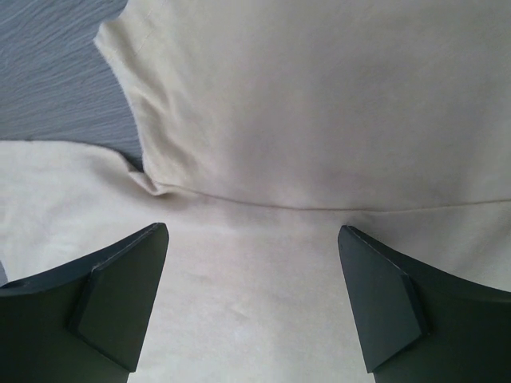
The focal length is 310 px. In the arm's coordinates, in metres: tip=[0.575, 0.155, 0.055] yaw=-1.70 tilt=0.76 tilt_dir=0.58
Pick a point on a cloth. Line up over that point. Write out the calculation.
Cloth: at (252, 307)
Where the gripper would land: (279, 209)
Offset right in the picture ≈ -0.019 m
Offset up in the picture ≈ -0.076 m
Picture right, in the arm's axes = (cos(yaw), sin(yaw)) = (cos(-1.70), sin(-1.70)) = (-0.129, -0.992)
Picture up, in the arm's axes = (-sin(yaw), cos(yaw)) = (0.992, -0.129)
Move = offset right * picture right + offset up * picture up = -0.019 * (-0.129, -0.992) + (-0.076) * (0.992, -0.129) = (-0.073, 0.029) m
New position = tip + move = (0.575, 0.155) + (-0.073, 0.029) = (0.502, 0.184) m
Distance to move = sqrt((-0.073)^2 + 0.029^2) = 0.079 m
Lined up to begin with (within 0.02 m)? 0.079 >= 0.02, so no
